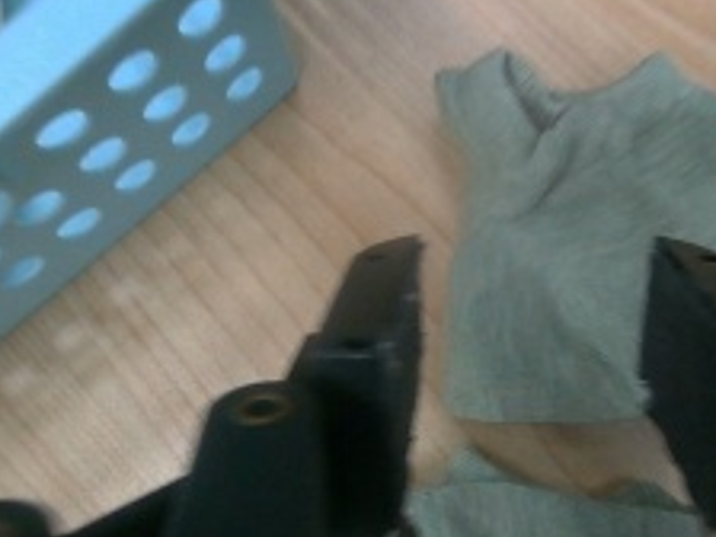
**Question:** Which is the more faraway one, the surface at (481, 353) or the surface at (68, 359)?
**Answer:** The surface at (68, 359).

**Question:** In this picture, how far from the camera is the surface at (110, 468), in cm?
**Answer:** 16.8 centimetres.

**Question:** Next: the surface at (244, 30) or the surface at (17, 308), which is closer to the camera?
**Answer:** The surface at (244, 30).

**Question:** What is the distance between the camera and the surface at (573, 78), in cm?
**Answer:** 17.2 centimetres.

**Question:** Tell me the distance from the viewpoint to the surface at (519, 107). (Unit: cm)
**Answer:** 14.8 centimetres.

